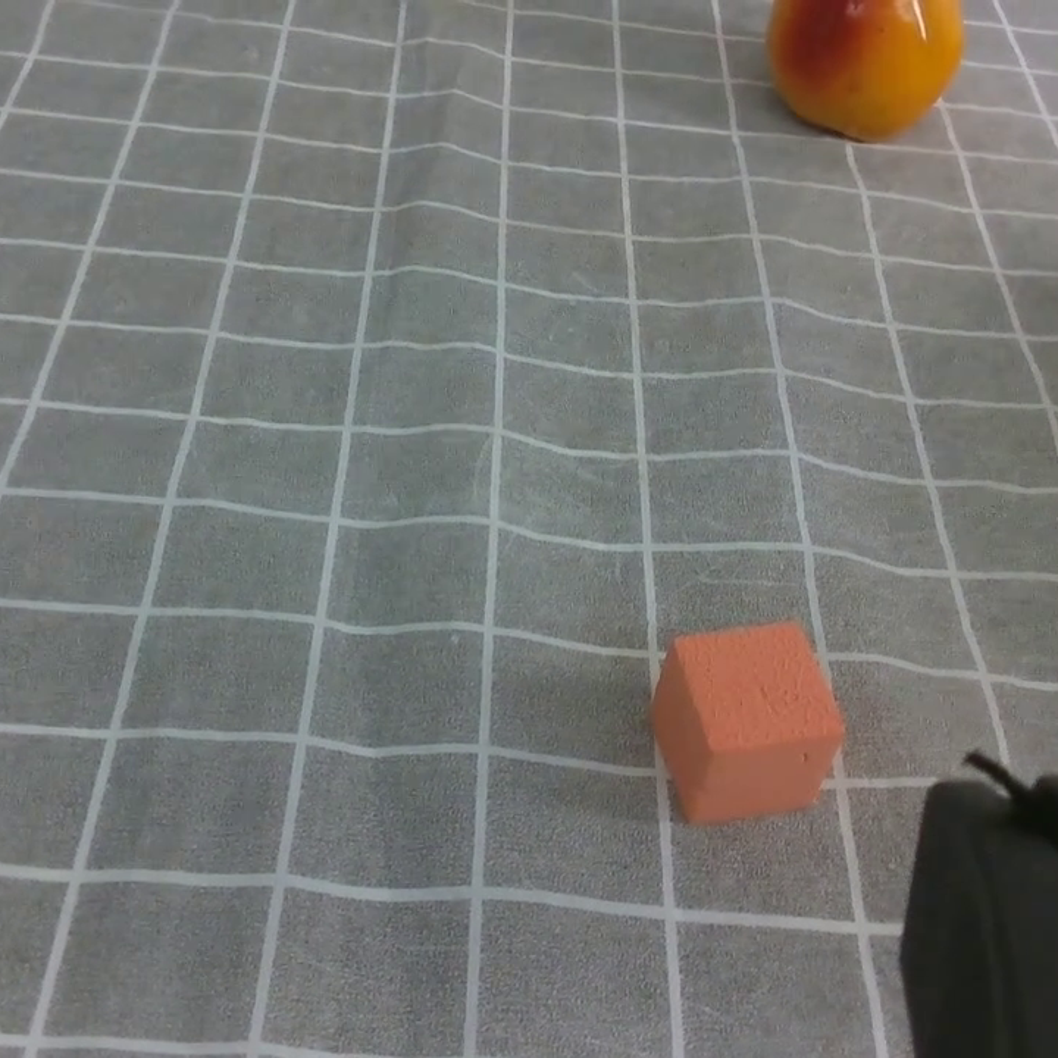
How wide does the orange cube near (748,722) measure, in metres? 0.048 m.
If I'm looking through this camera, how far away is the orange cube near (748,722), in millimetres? 322 mm.
